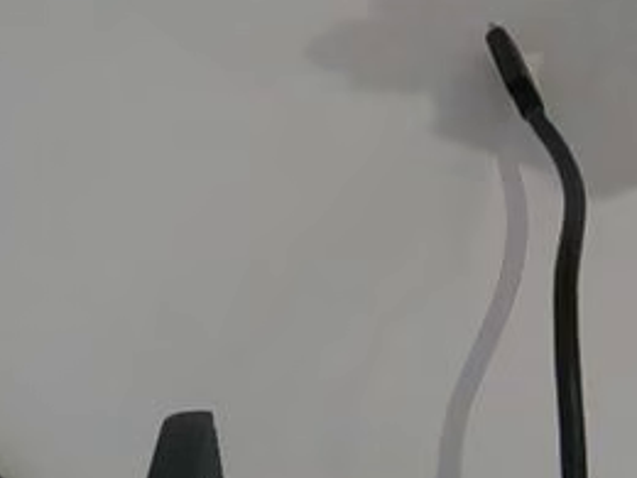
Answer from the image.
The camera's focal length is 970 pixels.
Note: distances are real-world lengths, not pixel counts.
The straight-line distance between the point at <290, 72> and the point at <378, 341> is 112 millimetres.
The z-distance from the camera to the point at <285, 101> is 323 millimetres.
The point at <542, 52> sits 309 millimetres from the camera.
